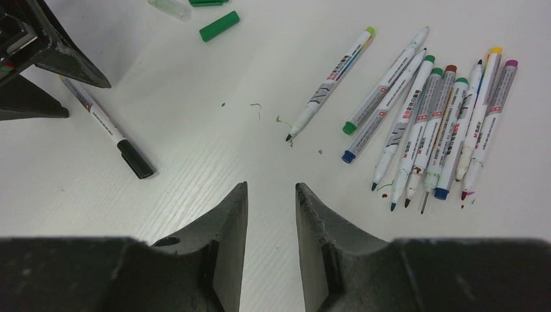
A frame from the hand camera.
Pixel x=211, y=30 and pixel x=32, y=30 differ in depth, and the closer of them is pixel x=32, y=30.
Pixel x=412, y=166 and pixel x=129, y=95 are 26.5 centimeters apart.
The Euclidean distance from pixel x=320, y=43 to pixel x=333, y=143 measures 9.9 centimeters.
